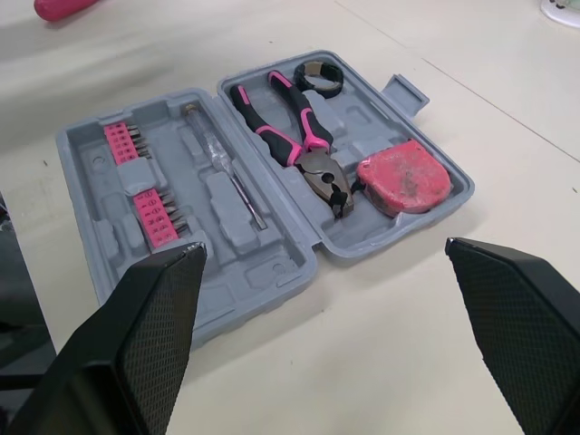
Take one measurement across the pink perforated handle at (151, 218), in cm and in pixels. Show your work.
True span ≈ 1.6 cm
Opposite edges: (142, 223), (166, 212)
Span in pixels = √((166 - 142)² + (223 - 212)²) = 26 px
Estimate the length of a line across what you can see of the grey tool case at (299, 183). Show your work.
True span ≈ 25.0 cm
Opposite edges: (84, 251), (432, 143)
Span in pixels = √((432 - 84)² + (251 - 143)²) = 364 px
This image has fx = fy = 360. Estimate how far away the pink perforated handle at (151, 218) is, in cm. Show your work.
Distance = focal length · true span / span in pixels = 360 · 1.6 / 26 = 22.2 cm
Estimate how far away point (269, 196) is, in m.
0.240
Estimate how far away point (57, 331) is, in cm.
20.3
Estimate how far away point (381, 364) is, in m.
0.197
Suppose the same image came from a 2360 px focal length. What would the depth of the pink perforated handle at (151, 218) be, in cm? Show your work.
Distance = focal length · true span / span in pixels = 2360 · 1.6 / 26 = 145.2 cm
